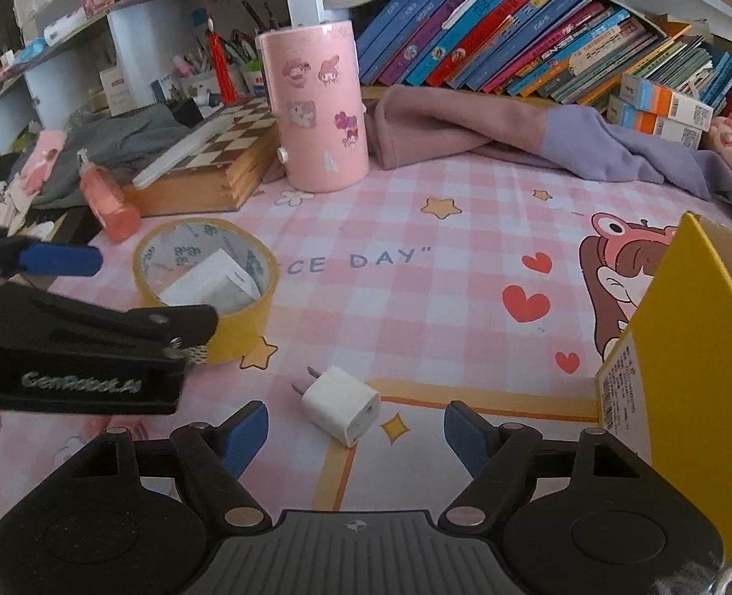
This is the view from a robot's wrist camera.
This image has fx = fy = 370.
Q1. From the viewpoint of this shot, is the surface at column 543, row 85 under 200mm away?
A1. no

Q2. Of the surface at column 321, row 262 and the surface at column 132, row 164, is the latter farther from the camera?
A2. yes

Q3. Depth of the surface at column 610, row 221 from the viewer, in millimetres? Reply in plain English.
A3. I'd estimate 295mm.

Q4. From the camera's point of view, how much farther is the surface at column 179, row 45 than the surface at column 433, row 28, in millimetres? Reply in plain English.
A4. Looks like 199mm.

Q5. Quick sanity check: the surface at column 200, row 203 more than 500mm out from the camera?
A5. no

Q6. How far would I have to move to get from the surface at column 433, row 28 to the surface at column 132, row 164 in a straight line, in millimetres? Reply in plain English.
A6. ~429mm

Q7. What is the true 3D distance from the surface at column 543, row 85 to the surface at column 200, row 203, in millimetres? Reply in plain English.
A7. Roughly 469mm in a straight line.

